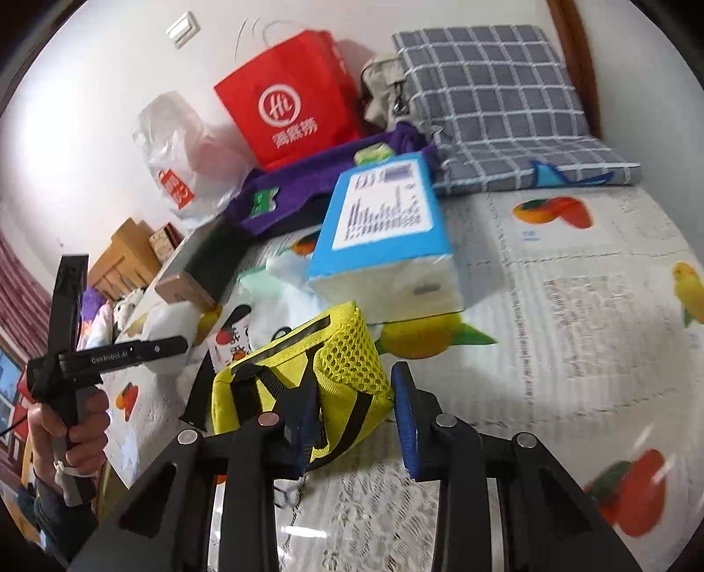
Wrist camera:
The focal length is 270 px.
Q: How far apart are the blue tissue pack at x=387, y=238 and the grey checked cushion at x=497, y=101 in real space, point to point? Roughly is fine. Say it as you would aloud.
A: thirteen inches
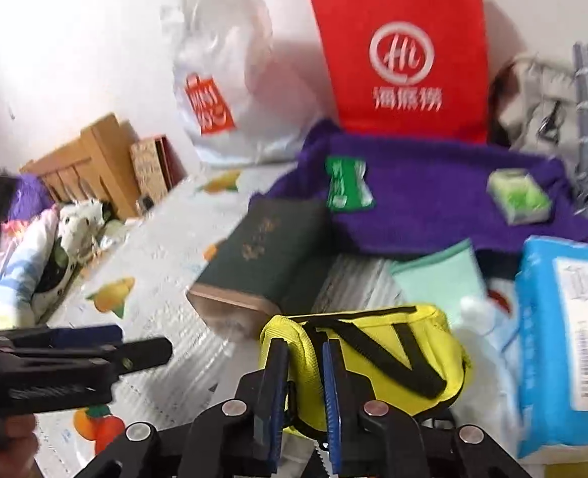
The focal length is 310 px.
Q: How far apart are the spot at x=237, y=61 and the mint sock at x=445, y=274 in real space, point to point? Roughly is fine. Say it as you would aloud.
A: fourteen inches
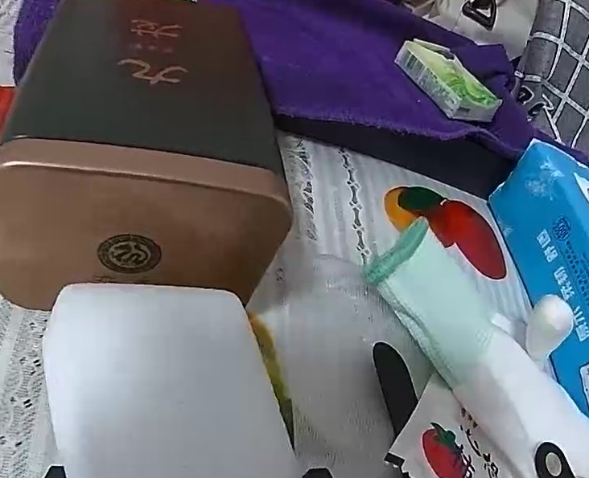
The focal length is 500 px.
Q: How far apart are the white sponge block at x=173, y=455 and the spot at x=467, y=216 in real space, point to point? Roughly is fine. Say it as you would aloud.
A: ten inches
